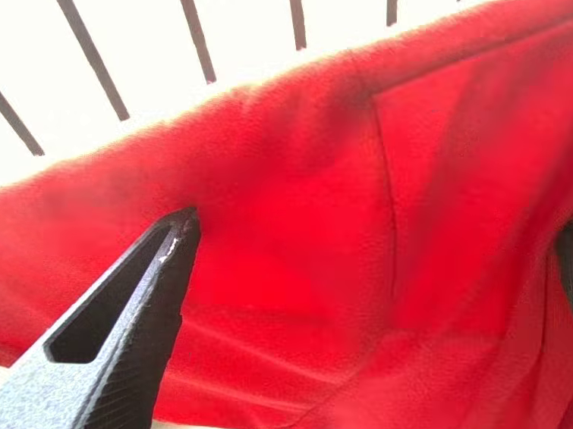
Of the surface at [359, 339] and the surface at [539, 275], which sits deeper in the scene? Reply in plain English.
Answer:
The surface at [359, 339] is the farther one.
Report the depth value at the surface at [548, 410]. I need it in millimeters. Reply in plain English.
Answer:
About 155mm.
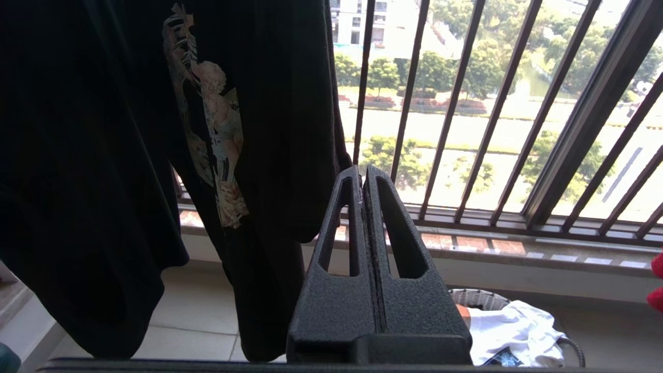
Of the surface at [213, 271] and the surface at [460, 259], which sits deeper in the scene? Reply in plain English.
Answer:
The surface at [213, 271] is the farther one.
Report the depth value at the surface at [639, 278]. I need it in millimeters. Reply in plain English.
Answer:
About 1239mm.
